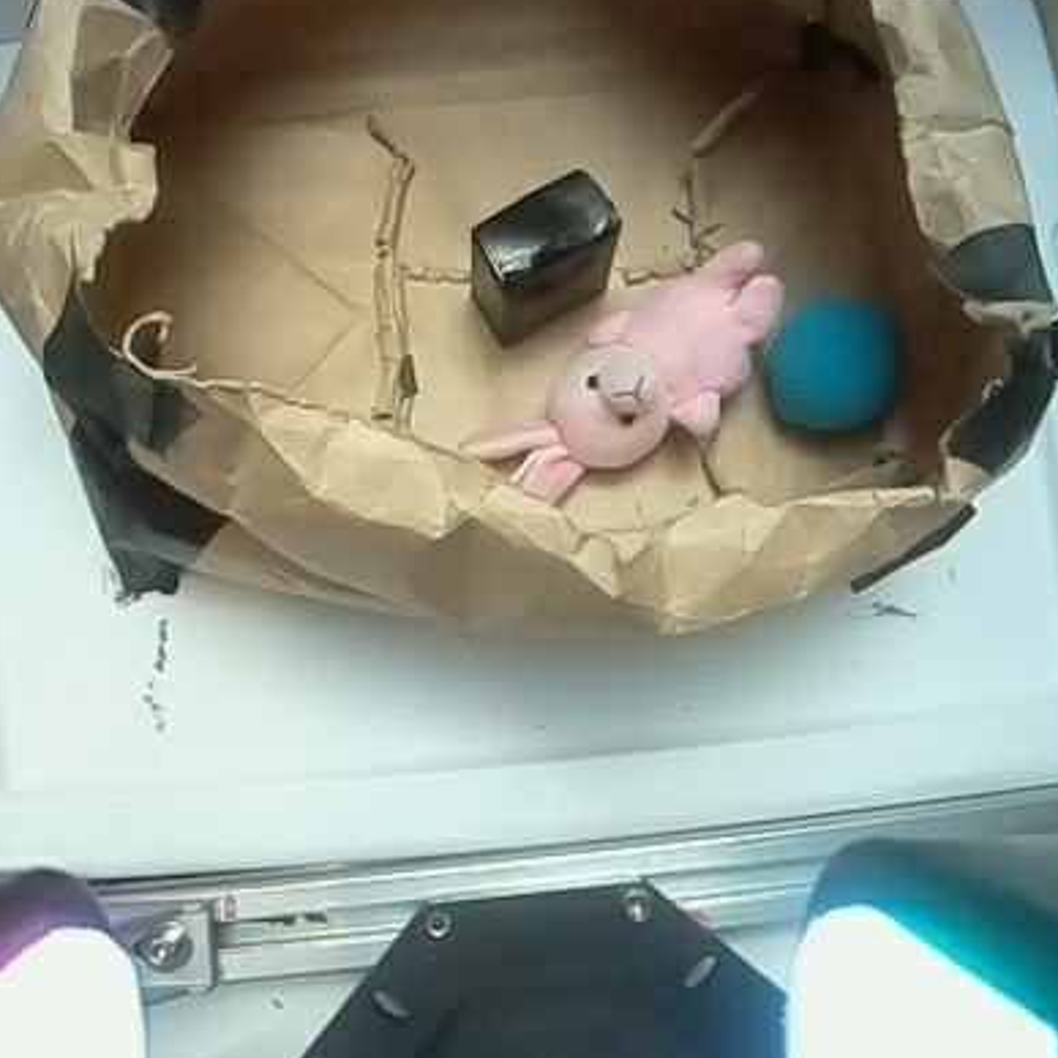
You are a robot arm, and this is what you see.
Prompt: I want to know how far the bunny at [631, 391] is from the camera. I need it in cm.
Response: Its depth is about 26.4 centimeters.

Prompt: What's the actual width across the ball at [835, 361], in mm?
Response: About 39 millimeters across.

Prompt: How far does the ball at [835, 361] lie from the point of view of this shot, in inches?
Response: Roughly 10.4 inches.

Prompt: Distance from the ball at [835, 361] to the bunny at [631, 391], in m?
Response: Approximately 0.063 meters.

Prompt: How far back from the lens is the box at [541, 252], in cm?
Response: 26.1 centimeters, roughly.

